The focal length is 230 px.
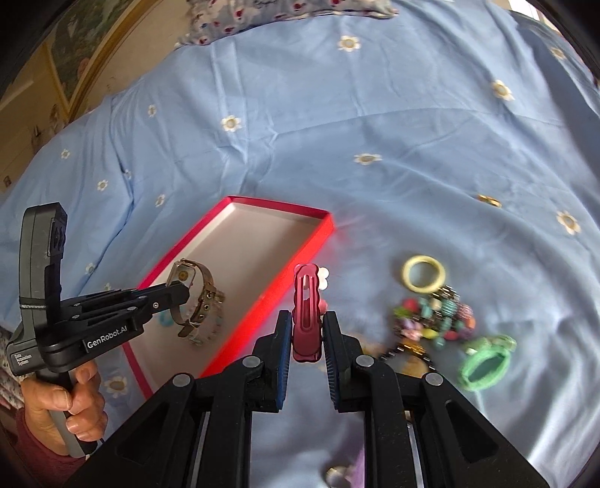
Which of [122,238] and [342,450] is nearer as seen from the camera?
[342,450]

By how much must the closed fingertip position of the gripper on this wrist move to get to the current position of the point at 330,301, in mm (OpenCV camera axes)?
(22, 4, 81)

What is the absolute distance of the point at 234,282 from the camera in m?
0.267

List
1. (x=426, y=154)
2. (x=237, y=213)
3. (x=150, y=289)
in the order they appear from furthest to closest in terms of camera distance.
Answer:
(x=237, y=213) > (x=426, y=154) > (x=150, y=289)

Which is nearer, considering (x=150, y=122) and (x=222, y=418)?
(x=222, y=418)

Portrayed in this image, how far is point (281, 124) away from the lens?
17.18 inches

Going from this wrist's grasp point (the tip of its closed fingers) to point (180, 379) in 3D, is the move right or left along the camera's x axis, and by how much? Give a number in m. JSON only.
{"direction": "left", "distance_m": 0.044}

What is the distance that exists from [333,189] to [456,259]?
0.622 feet

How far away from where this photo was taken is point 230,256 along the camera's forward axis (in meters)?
0.303

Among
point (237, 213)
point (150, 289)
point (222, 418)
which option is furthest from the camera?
point (237, 213)

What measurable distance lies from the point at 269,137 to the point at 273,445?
0.515 meters

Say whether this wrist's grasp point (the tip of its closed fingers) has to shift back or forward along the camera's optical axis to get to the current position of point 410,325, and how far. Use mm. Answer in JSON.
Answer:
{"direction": "forward", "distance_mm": 35}

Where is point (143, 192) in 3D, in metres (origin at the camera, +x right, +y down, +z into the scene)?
(-0.569, -0.229, 0.640)

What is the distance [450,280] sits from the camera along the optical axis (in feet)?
0.571

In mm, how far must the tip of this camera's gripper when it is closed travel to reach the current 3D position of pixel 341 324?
72

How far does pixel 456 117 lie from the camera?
0.287 m

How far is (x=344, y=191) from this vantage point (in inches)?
11.71

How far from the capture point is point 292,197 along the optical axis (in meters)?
0.331

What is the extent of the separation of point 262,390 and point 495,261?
21.6 centimetres

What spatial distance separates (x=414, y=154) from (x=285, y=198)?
217 mm

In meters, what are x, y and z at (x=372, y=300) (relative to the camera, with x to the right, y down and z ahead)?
(0.059, 0.038, 0.196)

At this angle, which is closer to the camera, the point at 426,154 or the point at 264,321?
the point at 264,321

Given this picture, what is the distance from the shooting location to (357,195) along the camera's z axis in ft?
0.927

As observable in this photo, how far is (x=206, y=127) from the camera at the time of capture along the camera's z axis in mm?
464

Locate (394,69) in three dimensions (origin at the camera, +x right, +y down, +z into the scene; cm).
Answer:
(17.5, -36.8, 31.5)

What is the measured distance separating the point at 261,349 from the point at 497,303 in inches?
7.39

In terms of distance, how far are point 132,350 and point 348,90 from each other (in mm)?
576
